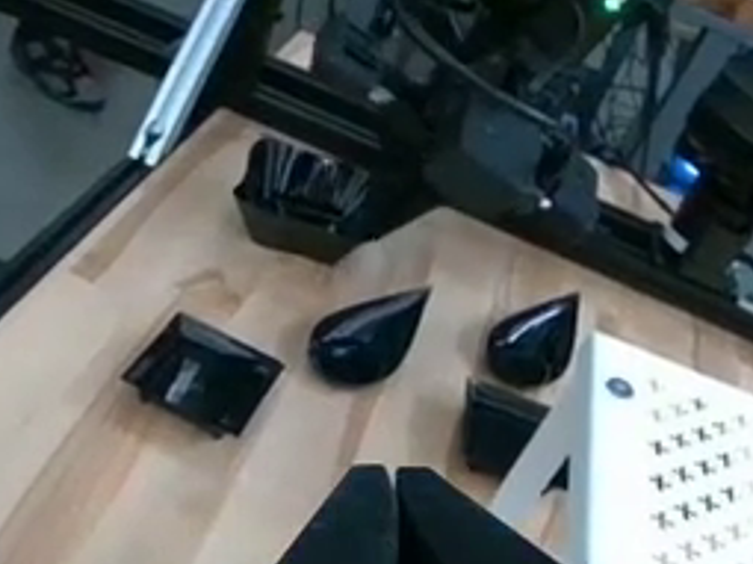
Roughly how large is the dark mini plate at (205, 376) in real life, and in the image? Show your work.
True size: about 6.0 cm
Edges: (149, 347), (258, 405)
Size in pixels = sqrt((258 - 149)^2 + (405 - 347)^2) = 123 px
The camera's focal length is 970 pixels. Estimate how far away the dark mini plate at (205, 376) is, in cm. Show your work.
Depth = focal length * true size / size in pixels = 970 * 6.0 / 123 = 47.3 cm
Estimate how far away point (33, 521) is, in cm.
39.2
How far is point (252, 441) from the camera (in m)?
0.46
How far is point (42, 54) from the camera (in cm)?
219.9
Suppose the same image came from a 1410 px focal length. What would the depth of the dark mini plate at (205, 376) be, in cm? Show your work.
Depth = focal length * true size / size in pixels = 1410 * 6.0 / 123 = 68.8 cm
